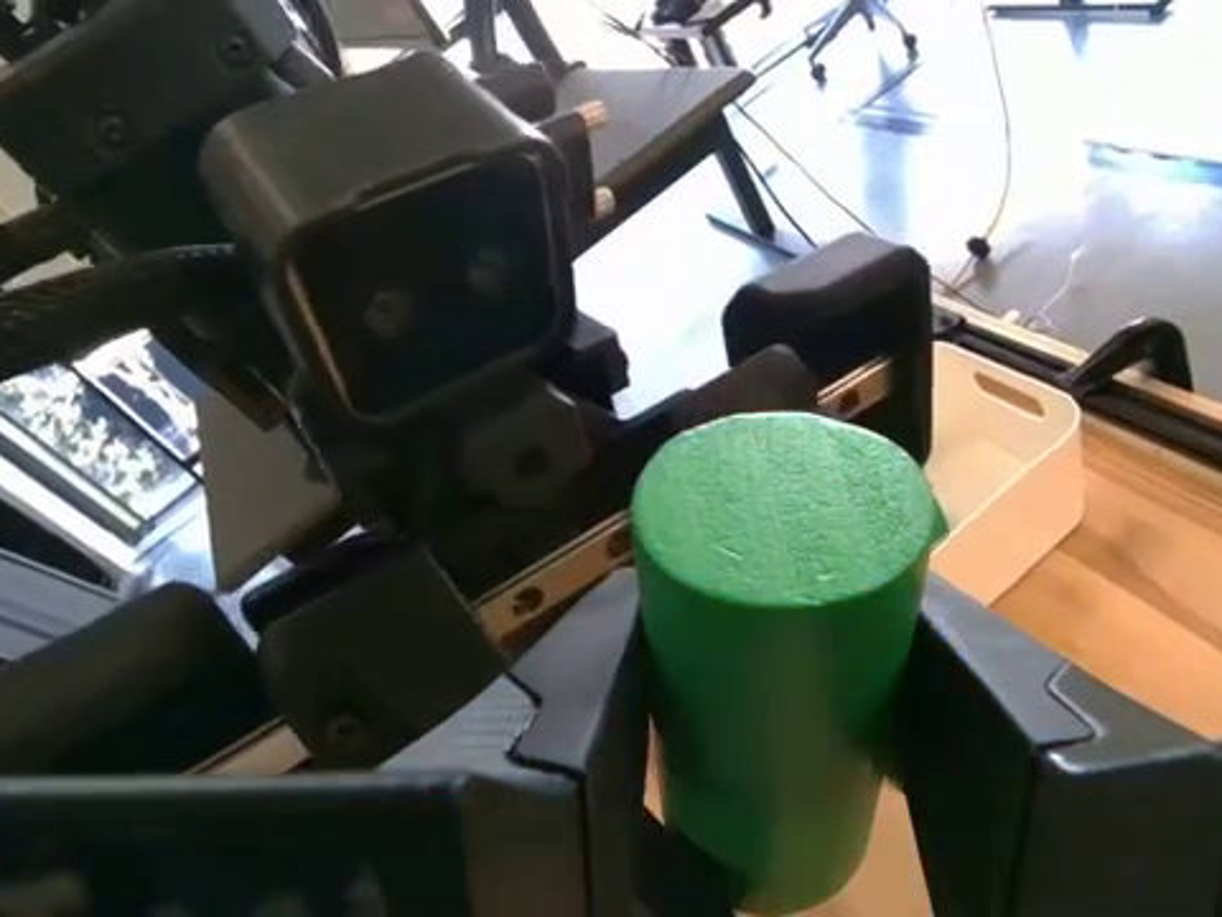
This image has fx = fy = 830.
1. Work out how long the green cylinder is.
Around 0.053 m, longest side.
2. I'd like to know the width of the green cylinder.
Close to 0.025 m.
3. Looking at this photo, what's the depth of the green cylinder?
About 0.078 m from the camera.
